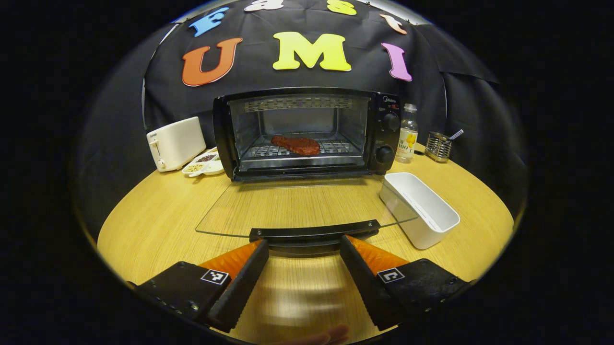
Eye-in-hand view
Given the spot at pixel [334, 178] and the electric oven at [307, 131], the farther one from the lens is the electric oven at [307, 131].
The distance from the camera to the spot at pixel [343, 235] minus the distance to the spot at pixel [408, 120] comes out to -16.2 cm.
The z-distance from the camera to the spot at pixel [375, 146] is 24.8 cm.
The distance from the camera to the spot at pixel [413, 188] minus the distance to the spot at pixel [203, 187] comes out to -6.8 cm.
